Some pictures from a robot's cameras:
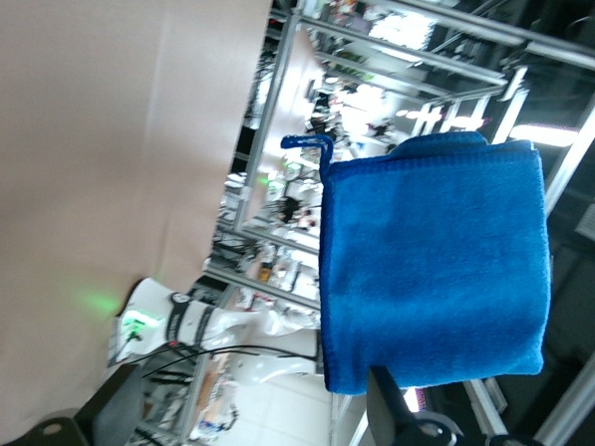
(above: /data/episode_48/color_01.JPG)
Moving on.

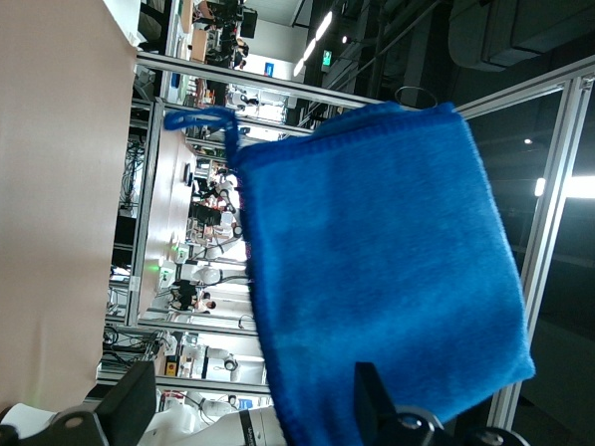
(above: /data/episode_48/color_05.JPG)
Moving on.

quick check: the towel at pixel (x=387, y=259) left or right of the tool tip right
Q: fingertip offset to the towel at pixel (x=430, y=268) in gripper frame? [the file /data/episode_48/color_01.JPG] 7.8 cm to the right, 5.0 cm up and 1.2 cm forward
